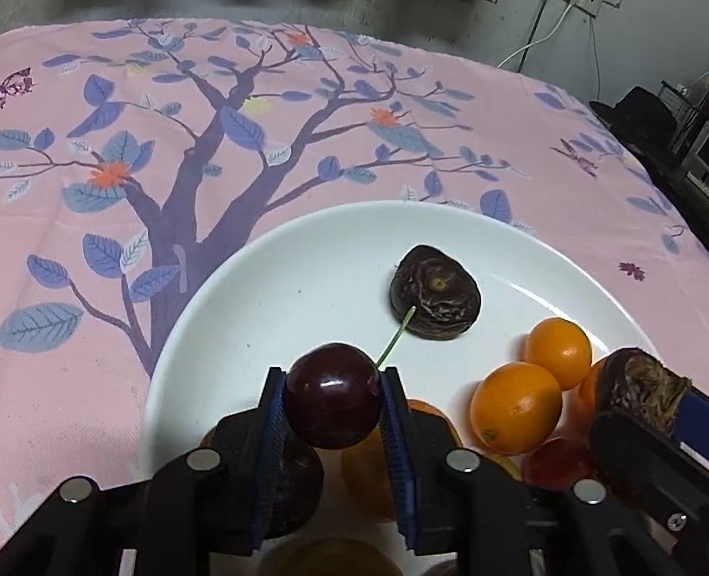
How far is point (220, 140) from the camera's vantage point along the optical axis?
0.269 meters

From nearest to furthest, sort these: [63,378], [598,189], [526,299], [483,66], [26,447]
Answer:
[26,447]
[63,378]
[526,299]
[598,189]
[483,66]

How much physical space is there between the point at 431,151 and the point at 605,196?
0.218m

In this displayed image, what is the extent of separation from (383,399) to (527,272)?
0.156 meters

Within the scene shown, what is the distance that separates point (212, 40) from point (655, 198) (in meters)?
0.562

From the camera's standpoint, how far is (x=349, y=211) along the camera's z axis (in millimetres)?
202

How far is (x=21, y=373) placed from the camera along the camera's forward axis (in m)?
0.133

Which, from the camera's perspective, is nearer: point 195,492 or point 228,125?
point 195,492

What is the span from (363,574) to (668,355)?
28.4 centimetres

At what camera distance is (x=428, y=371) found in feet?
0.622

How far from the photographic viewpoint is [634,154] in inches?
39.22

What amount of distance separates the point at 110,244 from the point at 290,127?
0.169 metres

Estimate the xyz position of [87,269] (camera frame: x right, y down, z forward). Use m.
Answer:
(-0.129, -0.008, 0.176)

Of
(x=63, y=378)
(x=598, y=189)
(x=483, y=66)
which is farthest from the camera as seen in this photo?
(x=483, y=66)

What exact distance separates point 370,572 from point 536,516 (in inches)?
2.12

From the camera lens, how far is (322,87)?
360mm

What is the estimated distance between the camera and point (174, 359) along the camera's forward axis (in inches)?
5.08

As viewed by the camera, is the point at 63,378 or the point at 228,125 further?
the point at 228,125

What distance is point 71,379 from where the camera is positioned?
0.463 ft

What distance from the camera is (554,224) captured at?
322mm

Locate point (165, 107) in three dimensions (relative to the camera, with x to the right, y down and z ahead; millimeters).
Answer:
(-143, -137, 277)

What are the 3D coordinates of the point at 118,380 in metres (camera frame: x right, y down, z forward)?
(-0.095, 0.038, 0.148)
